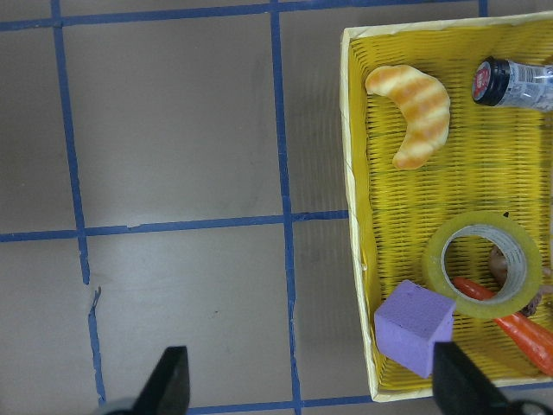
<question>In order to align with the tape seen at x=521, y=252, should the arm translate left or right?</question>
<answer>Right, judging by the image.</answer>
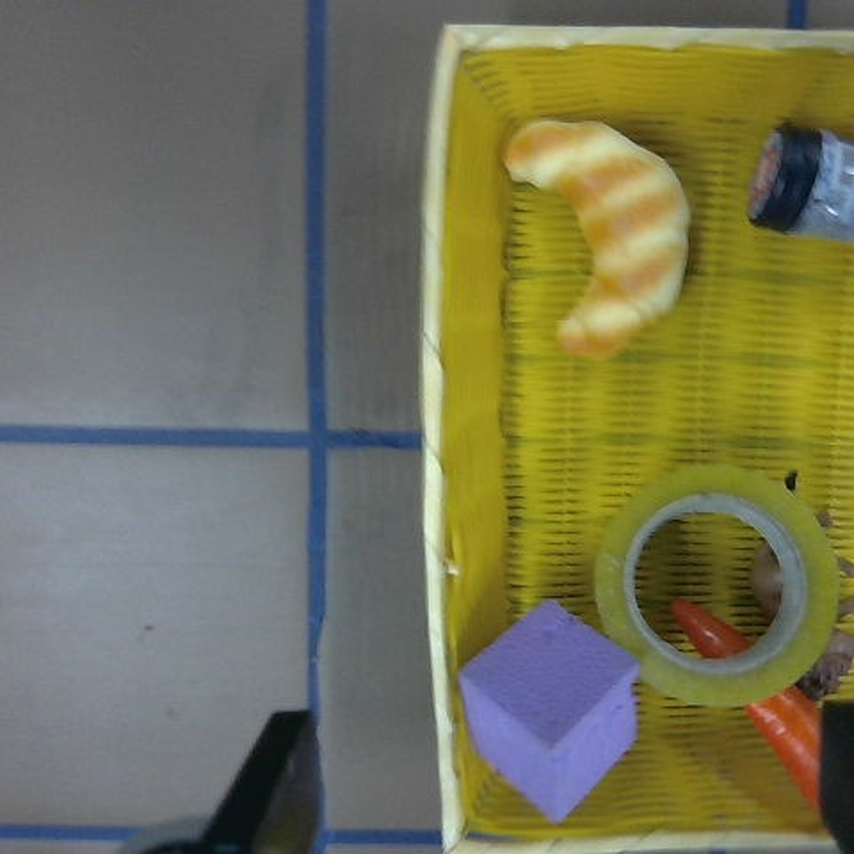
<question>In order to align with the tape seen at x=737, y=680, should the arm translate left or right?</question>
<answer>Right, judging by the image.</answer>
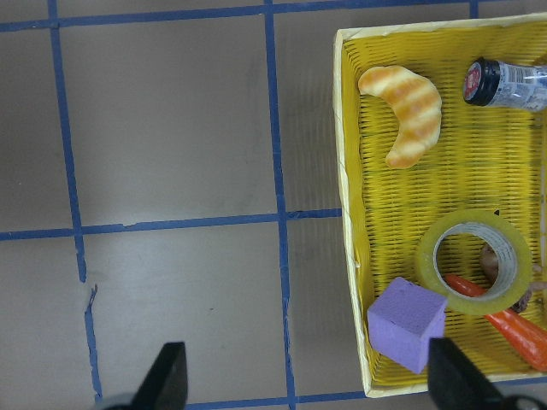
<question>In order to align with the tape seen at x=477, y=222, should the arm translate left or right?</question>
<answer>Right, judging by the image.</answer>
